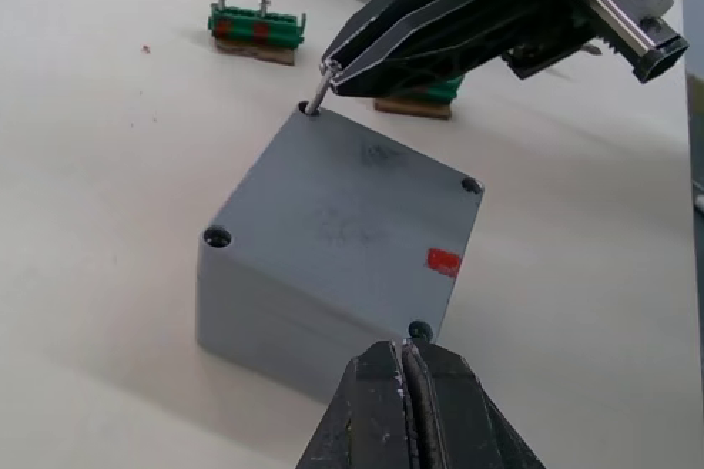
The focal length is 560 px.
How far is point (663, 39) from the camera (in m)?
0.154
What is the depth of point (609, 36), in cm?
16.5
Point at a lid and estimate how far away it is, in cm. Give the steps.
Pixel: (352, 208)
Opposite edges: (250, 172), (457, 270)
Apparent span = sqrt((457 - 250)^2 + (270 - 172)^2) = 229 px
Real span ≈ 6.6 cm
Depth = focal length * real span / apparent span = 560 * 6.6 / 229 = 16.1 cm
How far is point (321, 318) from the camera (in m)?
0.150
